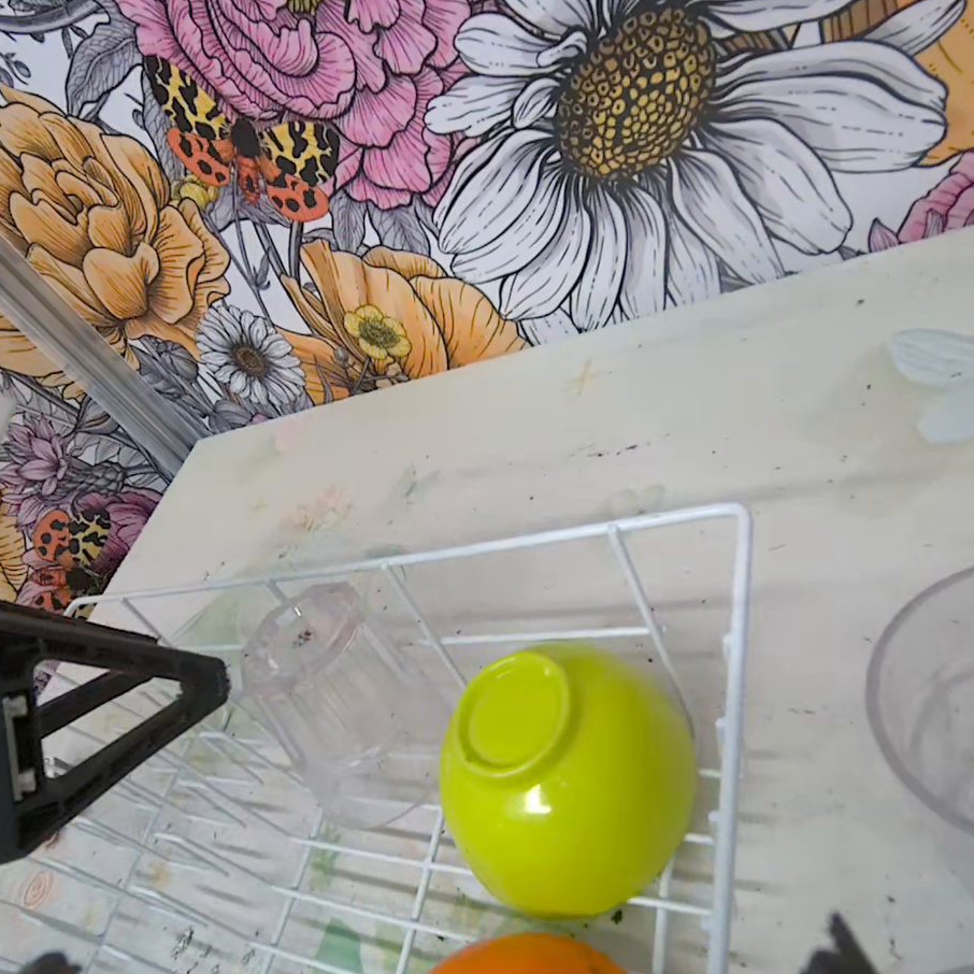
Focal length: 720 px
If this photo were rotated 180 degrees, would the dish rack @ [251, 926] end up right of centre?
Yes.

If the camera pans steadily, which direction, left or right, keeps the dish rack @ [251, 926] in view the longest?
Left.

